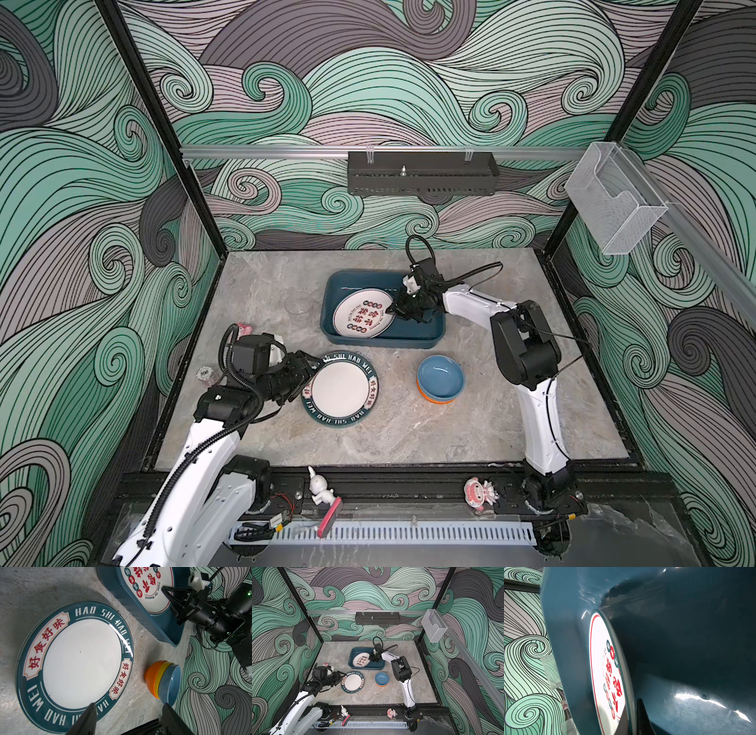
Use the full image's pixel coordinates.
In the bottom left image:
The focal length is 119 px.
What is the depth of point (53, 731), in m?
0.162
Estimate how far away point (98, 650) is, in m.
0.231
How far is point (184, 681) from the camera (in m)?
0.795
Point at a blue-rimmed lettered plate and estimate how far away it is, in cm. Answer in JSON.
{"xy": [80, 663], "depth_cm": 20.9}
